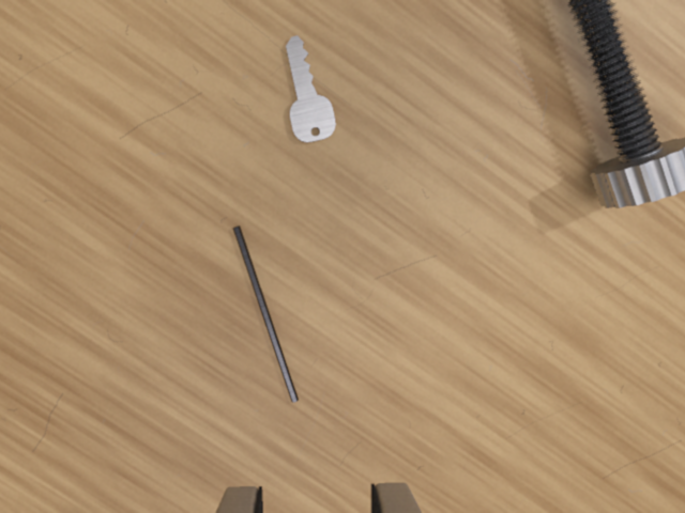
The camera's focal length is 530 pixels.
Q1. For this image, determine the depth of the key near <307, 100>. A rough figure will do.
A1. 9 inches.

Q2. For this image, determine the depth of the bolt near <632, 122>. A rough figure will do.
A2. 9 inches.

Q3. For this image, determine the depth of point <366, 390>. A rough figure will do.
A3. 10 inches.

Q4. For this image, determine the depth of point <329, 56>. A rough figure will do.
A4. 9 inches.

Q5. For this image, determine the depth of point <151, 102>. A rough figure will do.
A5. 9 inches.

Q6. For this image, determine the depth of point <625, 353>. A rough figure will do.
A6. 10 inches.

